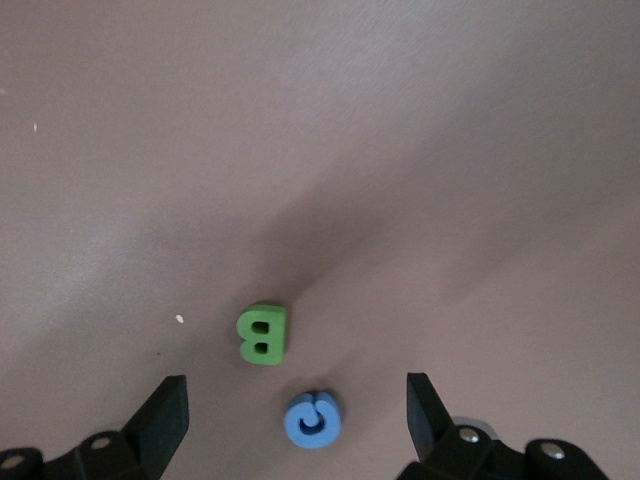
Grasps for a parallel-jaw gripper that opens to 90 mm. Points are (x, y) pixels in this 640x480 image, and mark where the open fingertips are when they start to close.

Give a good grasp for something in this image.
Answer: [[266, 418], [358, 416]]

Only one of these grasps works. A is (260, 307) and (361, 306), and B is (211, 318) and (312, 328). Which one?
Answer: B

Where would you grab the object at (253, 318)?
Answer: [[218, 330], [303, 334]]

